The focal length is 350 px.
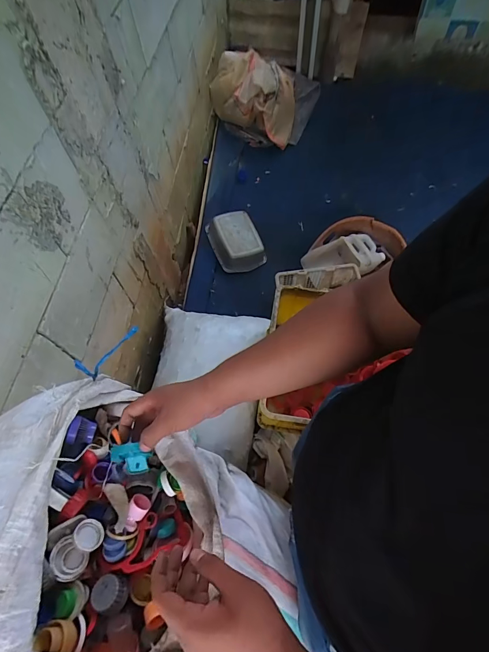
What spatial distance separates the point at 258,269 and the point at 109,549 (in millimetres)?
1452

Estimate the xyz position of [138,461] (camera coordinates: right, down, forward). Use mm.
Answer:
(-154, 197, 510)

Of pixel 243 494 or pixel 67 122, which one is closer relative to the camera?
pixel 67 122

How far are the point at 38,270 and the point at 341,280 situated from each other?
1183mm

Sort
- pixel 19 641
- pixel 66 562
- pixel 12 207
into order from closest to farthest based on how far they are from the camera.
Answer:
1. pixel 19 641
2. pixel 66 562
3. pixel 12 207

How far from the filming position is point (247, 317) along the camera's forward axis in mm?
1401

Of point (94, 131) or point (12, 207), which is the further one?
point (94, 131)

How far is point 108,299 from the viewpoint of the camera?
106.4cm

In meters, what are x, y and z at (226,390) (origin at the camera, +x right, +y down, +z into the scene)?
(-0.024, 0.089, 0.480)

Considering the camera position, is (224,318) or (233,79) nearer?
(224,318)

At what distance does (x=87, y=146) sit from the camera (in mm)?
906

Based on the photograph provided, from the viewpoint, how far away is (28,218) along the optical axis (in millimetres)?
710

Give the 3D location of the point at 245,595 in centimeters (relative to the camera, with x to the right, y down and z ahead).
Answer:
(0.1, 26.3, 34.2)

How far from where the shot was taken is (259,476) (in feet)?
4.138

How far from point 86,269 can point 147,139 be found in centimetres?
64.6

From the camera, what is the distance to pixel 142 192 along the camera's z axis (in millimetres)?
1244

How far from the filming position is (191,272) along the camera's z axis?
5.933 feet

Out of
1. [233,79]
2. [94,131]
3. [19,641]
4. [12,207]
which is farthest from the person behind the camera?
[233,79]

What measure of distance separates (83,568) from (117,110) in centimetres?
115.6

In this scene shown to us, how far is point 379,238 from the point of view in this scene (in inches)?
67.78

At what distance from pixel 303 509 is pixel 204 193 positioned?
79.08 inches

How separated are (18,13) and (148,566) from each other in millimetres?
995

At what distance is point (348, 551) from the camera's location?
0.310 metres
